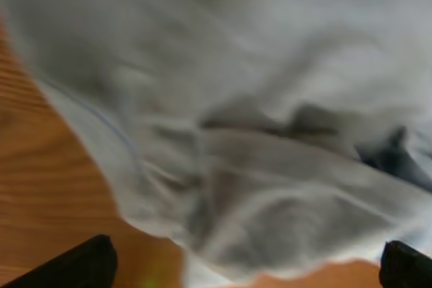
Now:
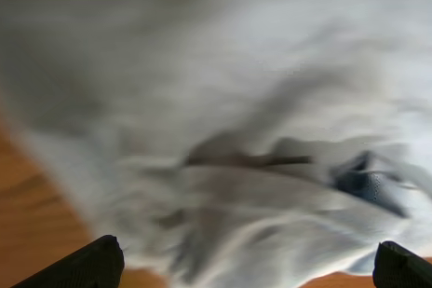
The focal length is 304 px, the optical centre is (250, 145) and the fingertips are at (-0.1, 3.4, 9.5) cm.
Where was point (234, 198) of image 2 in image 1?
[248, 164]
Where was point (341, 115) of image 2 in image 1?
[368, 80]
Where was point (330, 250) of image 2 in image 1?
[352, 229]
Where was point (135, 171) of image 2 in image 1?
[150, 131]
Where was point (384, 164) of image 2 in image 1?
[420, 141]
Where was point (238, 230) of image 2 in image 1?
[251, 198]
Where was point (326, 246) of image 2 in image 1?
[348, 225]
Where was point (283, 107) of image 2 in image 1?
[304, 68]
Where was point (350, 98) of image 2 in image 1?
[380, 61]
